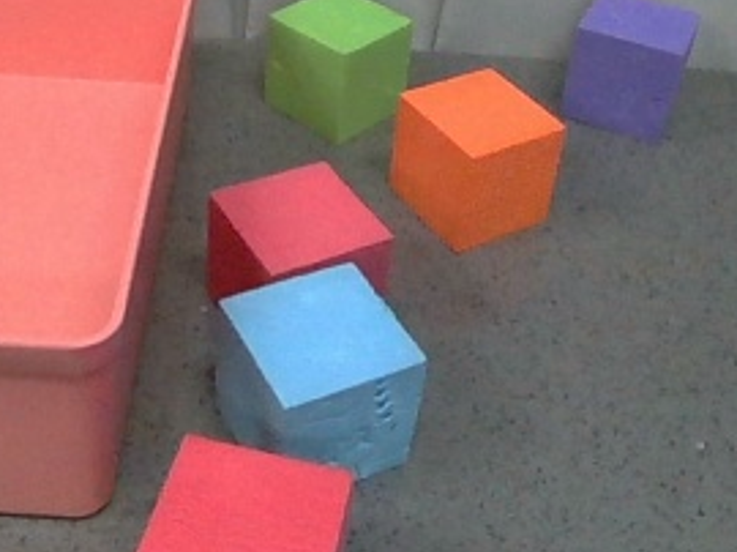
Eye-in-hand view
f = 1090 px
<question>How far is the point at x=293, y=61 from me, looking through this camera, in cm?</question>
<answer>61.7 centimetres.</answer>
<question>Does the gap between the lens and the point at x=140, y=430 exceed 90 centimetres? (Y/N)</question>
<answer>N.</answer>
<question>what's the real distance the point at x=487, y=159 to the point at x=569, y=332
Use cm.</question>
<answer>8.9 centimetres.</answer>
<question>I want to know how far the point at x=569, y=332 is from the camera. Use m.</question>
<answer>0.524 metres.</answer>
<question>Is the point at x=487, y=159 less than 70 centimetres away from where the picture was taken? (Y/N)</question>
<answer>Y.</answer>
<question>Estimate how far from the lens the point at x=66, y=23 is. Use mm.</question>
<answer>620 millimetres.</answer>
